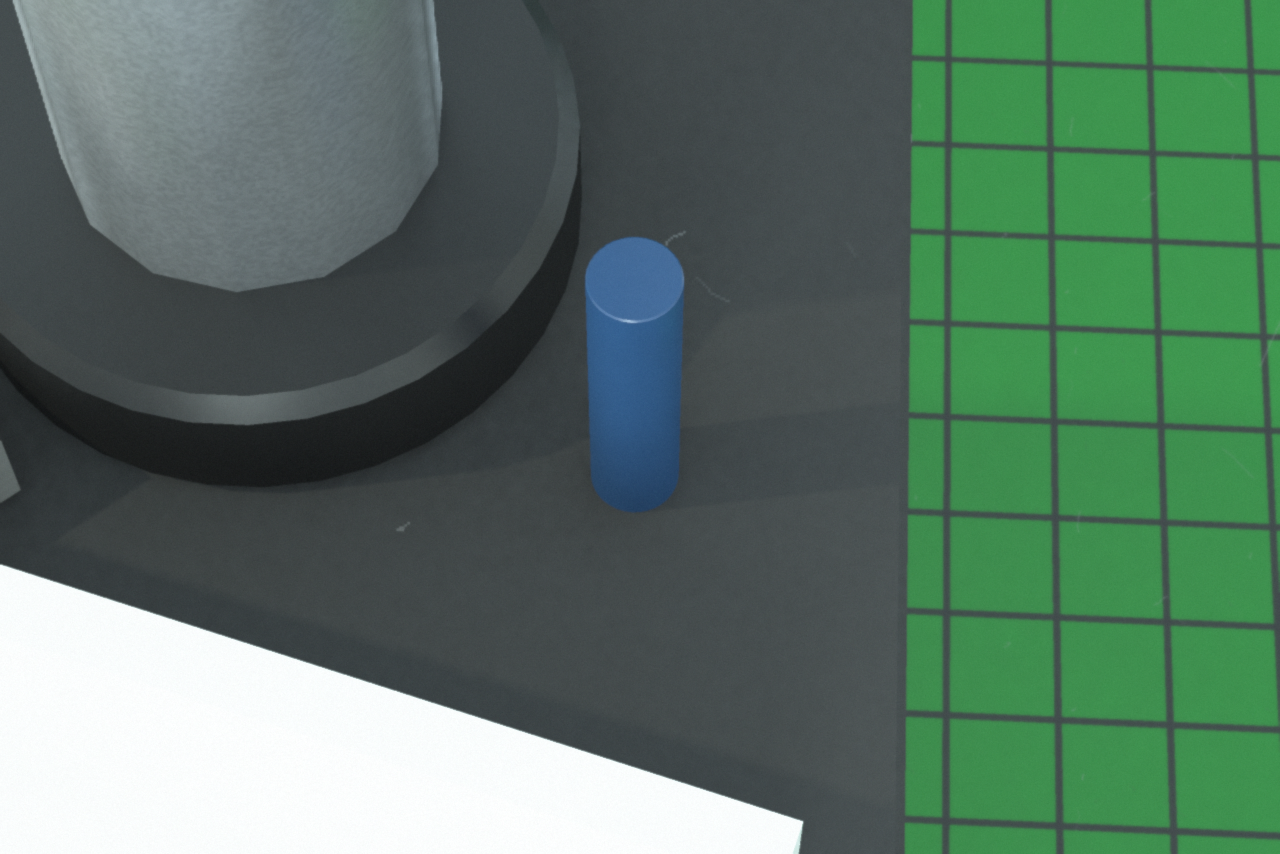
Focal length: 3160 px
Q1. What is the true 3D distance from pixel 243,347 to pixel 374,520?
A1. ~46 mm.

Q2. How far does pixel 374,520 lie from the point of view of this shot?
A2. ~619 mm.

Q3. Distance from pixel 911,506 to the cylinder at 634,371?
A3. ~773 mm.

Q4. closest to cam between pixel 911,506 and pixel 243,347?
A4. Pixel 243,347.

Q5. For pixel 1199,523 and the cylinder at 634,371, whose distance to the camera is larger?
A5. Pixel 1199,523.

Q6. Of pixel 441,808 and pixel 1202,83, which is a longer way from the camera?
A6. Pixel 1202,83.

